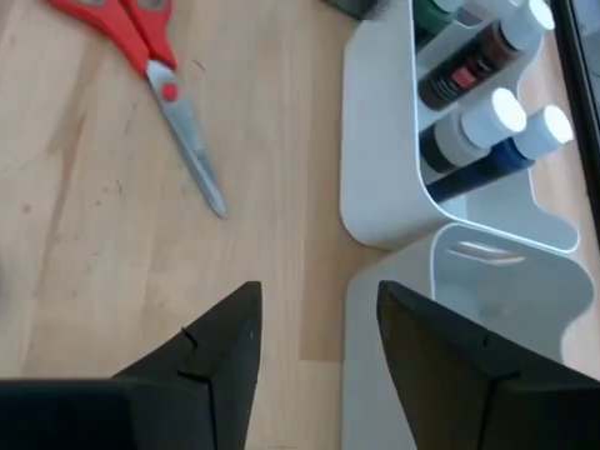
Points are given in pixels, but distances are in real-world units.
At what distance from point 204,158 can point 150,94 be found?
0.162 ft

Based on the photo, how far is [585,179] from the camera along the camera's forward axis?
18.09 inches

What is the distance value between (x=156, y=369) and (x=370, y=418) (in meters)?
0.189

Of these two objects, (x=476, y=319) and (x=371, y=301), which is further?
(x=476, y=319)

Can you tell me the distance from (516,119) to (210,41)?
7.64 inches

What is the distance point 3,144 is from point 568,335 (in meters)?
0.441

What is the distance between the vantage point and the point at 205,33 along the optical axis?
0.879 feet

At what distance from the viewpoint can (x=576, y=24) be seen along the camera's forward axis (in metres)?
0.522

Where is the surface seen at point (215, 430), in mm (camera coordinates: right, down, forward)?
(-13, 31, 60)

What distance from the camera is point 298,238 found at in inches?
10.19

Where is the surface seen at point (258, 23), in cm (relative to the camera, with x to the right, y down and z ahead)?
(-3.1, -14.7, 29.4)

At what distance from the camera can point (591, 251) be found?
42.4 cm

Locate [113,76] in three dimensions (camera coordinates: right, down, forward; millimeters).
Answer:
(-108, -85, 227)

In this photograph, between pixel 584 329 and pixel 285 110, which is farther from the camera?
pixel 584 329

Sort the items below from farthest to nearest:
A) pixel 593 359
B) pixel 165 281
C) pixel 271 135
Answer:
pixel 593 359 > pixel 271 135 > pixel 165 281

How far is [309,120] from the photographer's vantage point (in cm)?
29.1

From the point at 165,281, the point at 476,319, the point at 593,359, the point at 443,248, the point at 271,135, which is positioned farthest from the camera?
the point at 593,359

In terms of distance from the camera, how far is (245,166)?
10.01 inches

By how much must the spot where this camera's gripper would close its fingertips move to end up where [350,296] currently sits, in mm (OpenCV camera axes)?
(27, 26, 147)

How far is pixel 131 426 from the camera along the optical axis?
0.035m

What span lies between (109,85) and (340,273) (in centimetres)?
18.0

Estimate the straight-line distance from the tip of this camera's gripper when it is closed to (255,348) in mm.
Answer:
25

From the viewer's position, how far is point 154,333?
20.1 cm

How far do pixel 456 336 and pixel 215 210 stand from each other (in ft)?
0.592

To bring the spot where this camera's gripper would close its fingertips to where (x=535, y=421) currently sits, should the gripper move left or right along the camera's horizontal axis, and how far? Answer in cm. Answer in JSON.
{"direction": "right", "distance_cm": 2.5}

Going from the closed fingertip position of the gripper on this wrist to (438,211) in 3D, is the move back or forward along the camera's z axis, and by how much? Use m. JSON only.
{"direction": "forward", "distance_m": 0.096}

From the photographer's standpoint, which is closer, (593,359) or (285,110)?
(285,110)
